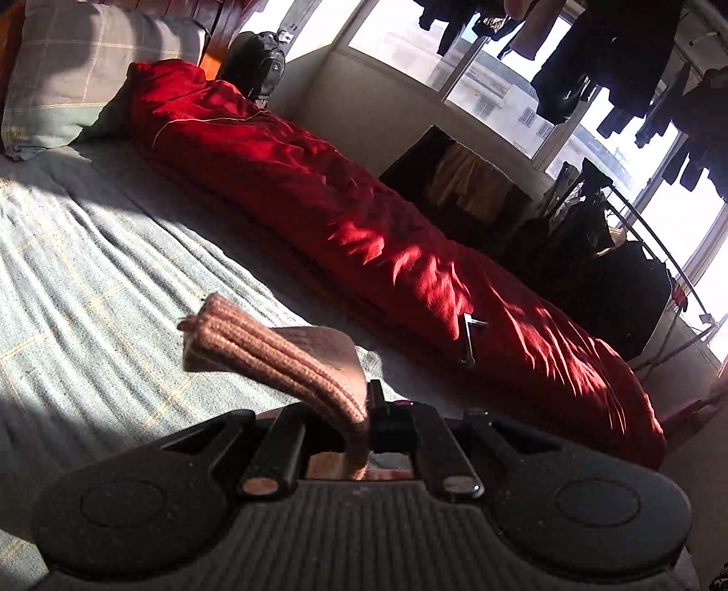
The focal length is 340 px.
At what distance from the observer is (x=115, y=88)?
0.538 m

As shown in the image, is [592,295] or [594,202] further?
[592,295]

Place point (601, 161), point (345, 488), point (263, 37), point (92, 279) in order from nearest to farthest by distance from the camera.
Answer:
point (345, 488)
point (92, 279)
point (263, 37)
point (601, 161)

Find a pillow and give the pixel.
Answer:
(91, 68)

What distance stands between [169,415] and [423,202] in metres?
1.490

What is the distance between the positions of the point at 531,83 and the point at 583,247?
2.890ft

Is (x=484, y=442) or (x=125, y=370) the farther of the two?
(x=125, y=370)

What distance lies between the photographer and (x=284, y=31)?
1297mm

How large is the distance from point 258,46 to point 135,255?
131.2 cm

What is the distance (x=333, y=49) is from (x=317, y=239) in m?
2.068

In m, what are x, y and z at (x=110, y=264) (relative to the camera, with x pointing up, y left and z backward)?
(0.058, 0.346, -0.375)

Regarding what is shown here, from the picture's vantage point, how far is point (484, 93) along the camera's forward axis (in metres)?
1.781

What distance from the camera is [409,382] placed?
54.2cm

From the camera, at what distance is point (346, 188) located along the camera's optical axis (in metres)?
0.759

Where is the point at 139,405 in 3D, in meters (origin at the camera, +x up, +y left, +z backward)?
(-0.099, 0.220, -0.275)

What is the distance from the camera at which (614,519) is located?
0.039m

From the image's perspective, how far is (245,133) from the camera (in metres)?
0.695

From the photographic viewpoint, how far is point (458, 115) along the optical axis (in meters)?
1.859
